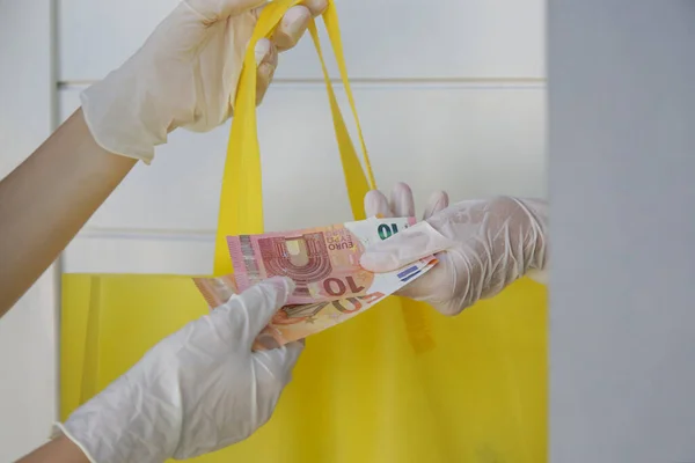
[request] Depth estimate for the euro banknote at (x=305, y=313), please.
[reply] 638 millimetres
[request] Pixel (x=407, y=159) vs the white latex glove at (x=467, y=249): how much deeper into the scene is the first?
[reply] 170 millimetres
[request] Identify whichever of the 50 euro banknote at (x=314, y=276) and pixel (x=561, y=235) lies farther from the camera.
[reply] the 50 euro banknote at (x=314, y=276)
